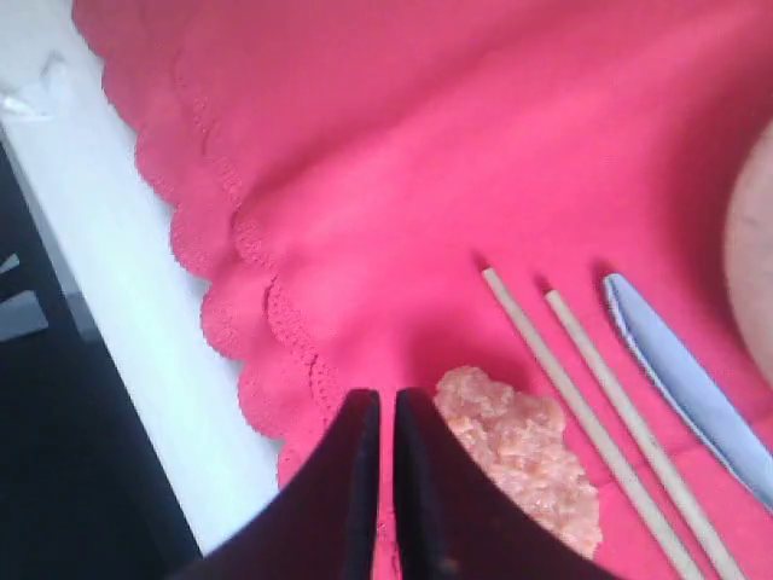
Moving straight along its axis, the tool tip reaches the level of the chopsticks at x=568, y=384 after 8.5 cm.
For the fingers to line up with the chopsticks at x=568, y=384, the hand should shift 6.8 cm right.
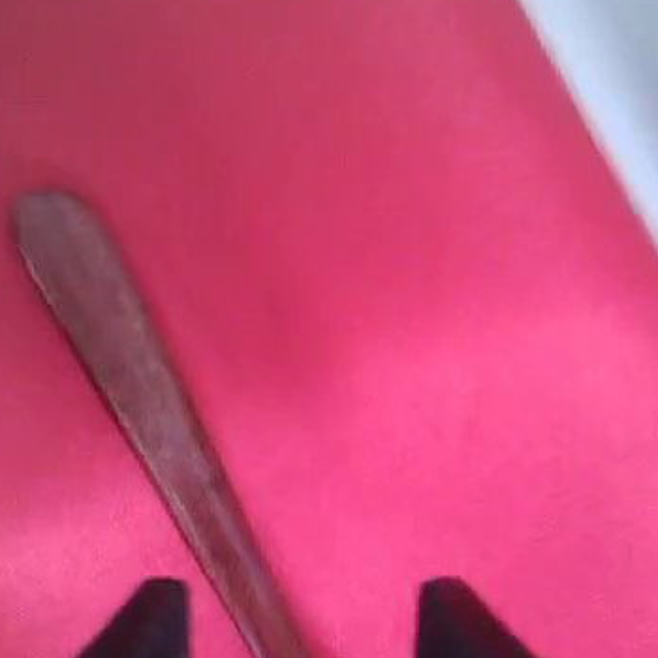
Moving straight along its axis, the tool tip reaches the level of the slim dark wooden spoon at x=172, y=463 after 3.6 cm.
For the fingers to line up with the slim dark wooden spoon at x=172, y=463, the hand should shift 2.0 cm left.
